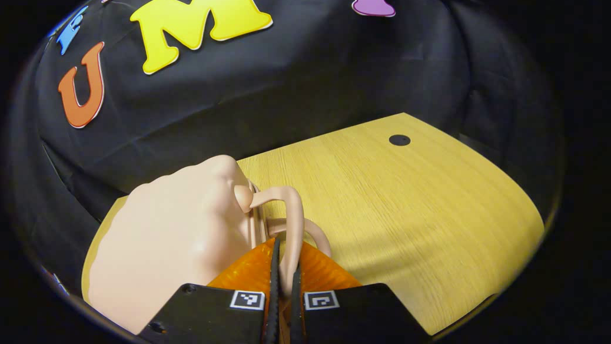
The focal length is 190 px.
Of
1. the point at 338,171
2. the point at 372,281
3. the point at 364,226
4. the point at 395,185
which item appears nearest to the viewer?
the point at 372,281

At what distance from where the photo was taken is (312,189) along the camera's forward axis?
322 millimetres

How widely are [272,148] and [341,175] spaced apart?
0.229 metres

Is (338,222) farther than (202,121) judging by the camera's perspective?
No

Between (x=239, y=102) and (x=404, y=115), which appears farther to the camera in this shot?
(x=404, y=115)

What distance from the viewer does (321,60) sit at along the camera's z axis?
37.1cm

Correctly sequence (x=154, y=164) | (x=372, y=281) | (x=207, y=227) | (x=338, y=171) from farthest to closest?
(x=154, y=164)
(x=338, y=171)
(x=372, y=281)
(x=207, y=227)

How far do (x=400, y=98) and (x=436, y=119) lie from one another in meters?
0.217

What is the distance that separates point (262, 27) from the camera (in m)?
0.295

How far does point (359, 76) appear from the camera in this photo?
1.365 ft

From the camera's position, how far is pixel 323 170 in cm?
36.0

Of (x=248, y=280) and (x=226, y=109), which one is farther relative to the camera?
(x=226, y=109)

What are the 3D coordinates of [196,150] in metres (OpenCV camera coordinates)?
(-0.286, -0.062, 0.433)

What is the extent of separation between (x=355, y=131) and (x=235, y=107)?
1.002ft

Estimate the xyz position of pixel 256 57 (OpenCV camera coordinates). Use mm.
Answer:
(-104, -288, 335)

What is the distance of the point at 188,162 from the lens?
448mm

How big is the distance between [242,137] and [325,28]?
379mm

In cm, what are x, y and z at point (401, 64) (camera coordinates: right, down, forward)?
(28.6, -34.3, 40.6)

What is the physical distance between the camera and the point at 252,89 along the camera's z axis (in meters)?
0.379

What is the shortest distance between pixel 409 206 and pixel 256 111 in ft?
1.272

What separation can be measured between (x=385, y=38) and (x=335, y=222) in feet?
1.755

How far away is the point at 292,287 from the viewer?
0.078 meters

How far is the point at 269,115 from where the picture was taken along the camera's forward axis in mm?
429
